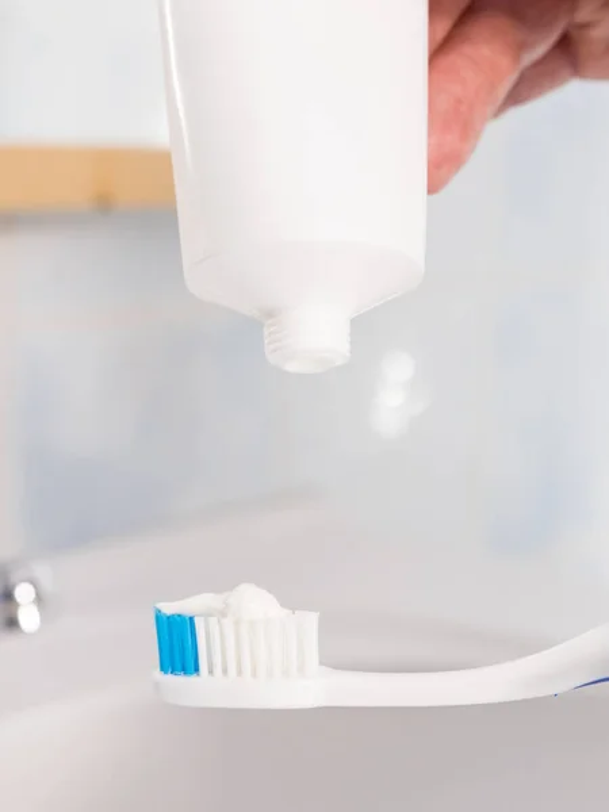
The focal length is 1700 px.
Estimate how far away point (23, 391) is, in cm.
39.2
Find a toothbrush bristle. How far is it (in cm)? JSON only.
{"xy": [242, 647], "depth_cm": 27.2}
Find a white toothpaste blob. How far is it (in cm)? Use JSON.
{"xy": [230, 605], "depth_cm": 28.1}
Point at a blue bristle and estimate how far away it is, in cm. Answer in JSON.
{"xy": [163, 642], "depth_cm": 27.9}
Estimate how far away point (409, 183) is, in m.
0.270
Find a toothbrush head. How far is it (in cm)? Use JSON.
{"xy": [234, 654], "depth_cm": 27.3}
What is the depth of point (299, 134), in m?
0.258
